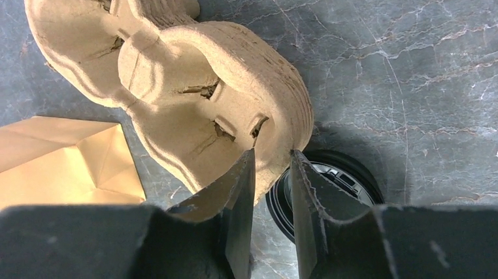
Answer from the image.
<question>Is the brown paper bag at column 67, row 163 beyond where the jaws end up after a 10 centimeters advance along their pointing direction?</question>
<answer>no</answer>
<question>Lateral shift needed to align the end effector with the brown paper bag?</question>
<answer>left: 21.0 centimeters</answer>
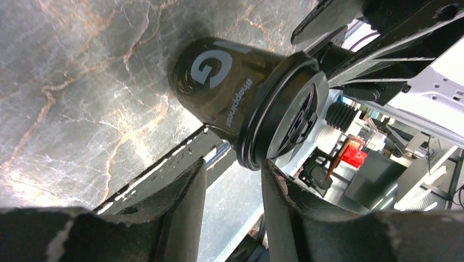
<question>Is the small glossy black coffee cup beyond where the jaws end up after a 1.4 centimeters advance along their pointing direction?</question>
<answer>yes</answer>
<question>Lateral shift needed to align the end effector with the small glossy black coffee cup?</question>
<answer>right: 1.3 centimeters</answer>
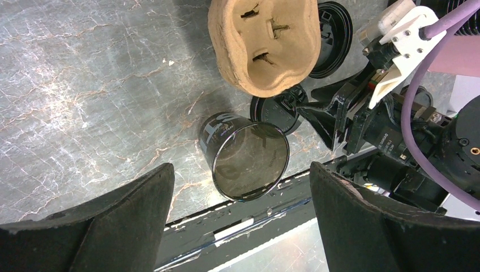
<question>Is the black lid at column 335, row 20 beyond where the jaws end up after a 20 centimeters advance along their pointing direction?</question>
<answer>yes</answer>
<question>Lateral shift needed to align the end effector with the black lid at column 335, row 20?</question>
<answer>right: 12.7 centimeters</answer>
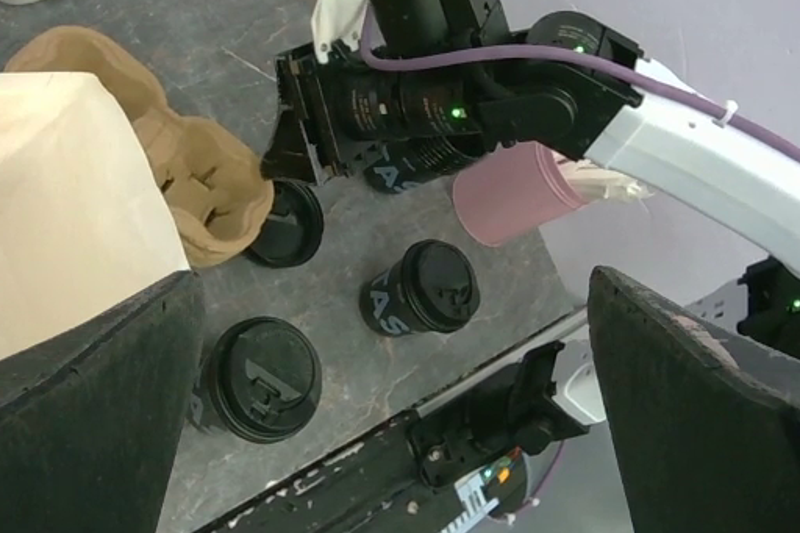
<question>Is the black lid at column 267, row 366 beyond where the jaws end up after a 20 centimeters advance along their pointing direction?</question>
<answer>no</answer>
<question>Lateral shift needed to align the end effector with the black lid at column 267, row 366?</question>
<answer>left: 9.3 centimeters</answer>
